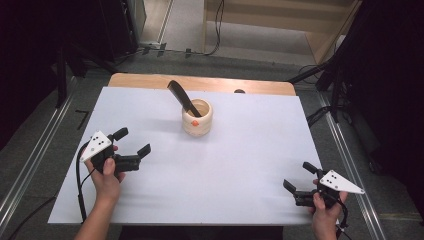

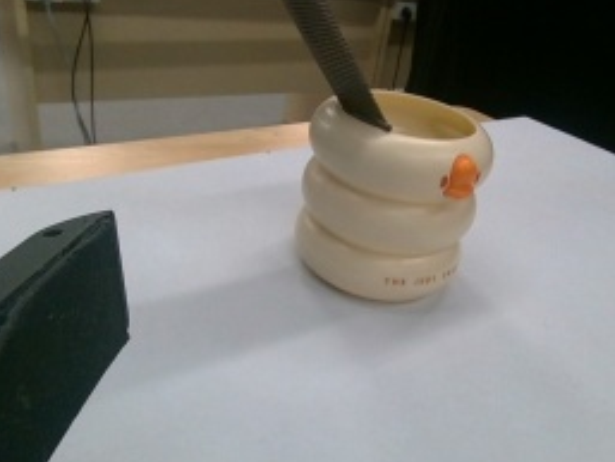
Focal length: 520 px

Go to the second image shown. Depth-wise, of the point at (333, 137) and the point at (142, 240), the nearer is the point at (333, 137).
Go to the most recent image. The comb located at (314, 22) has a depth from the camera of 239 mm.
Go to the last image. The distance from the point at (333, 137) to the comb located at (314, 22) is 58 mm.
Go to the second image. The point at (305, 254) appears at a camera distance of 311 mm.
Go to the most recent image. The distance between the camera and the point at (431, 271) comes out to 291 mm.
